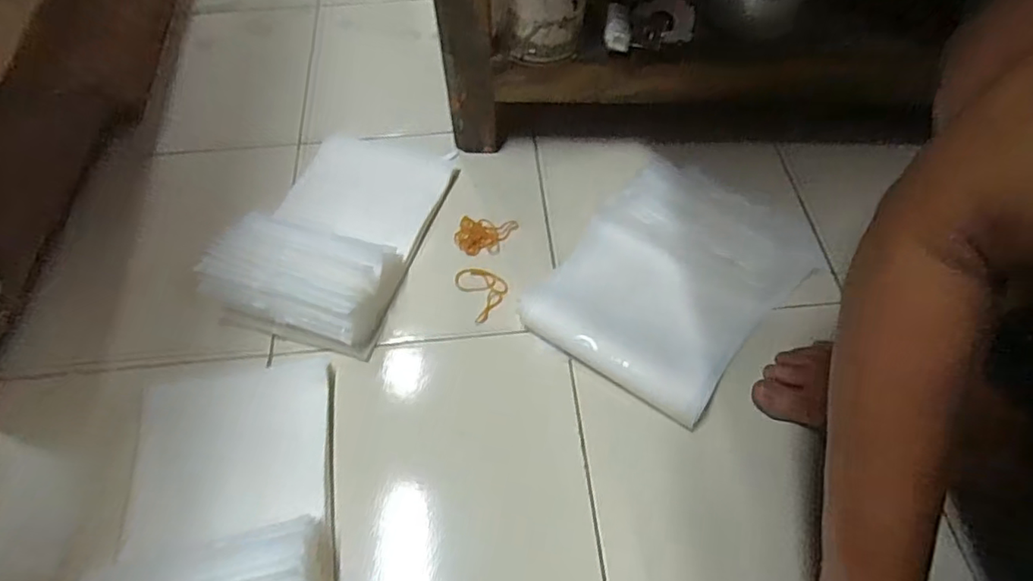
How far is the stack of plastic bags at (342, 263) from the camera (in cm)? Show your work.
Endpoints: (363, 140), (270, 334)
Real size ≈ 23.8 cm
Apparent size = √((363 − 270)² + (334 − 140)²) = 215 px
Focal length ≈ 590 px
Depth = focal length × real size ÷ apparent size = 590 × 23.8 ÷ 215 = 65.3 cm
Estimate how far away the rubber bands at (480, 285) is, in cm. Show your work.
Endpoints: (459, 270), (486, 321)
Real size ≈ 6.1 cm
Apparent size = √((486 − 459)² + (321 − 270)²) = 58 px
Depth = focal length × real size ÷ apparent size = 590 × 6.1 ÷ 58 = 62.1 cm
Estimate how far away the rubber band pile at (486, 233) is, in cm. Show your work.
Endpoints: (459, 222), (518, 228)
Real size ≈ 6.7 cm
Apparent size = √((518 − 459)² + (228 − 222)²) = 59 px
Depth = focal length × real size ÷ apparent size = 590 × 6.7 ÷ 59 = 67.0 cm
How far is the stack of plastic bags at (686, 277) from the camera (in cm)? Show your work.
Endpoints: (738, 191), (599, 374)
Real size ≈ 23.6 cm
Apparent size = √((738 − 599)² + (374 − 191)²) = 230 px
Depth = focal length × real size ÷ apparent size = 590 × 23.6 ÷ 230 = 60.5 cm
